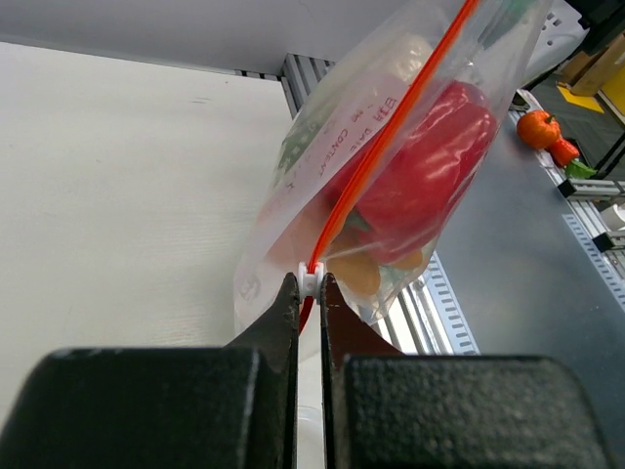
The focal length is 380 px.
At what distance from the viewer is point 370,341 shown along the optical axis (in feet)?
0.28

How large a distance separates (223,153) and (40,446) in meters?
0.48

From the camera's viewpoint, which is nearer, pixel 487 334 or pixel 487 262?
pixel 487 334

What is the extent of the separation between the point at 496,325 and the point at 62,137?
566 mm

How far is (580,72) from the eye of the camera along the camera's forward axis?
307.9 cm

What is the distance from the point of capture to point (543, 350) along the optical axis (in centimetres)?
50.1

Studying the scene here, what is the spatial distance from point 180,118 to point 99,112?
0.09 m

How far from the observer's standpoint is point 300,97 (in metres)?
0.60

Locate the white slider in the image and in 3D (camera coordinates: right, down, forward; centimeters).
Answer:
(311, 280), at (-0.2, 1.6, 14.0)

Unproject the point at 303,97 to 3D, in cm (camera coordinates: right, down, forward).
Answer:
(-2.0, -22.1, 59.9)

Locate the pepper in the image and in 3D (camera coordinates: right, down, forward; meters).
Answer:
(430, 181), at (0.051, -0.025, 0.171)

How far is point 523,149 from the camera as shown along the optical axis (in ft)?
2.52

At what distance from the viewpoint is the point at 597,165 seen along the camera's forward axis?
2.43 metres

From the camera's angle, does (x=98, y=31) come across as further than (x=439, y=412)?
Yes

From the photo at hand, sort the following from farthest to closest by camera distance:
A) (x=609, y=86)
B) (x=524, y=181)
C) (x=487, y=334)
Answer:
1. (x=609, y=86)
2. (x=524, y=181)
3. (x=487, y=334)

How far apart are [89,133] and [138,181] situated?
0.08 metres

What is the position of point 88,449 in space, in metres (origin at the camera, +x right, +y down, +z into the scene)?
(-0.018, 0.017, 0.030)

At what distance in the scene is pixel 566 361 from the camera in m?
0.51

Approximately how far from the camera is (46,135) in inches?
16.10
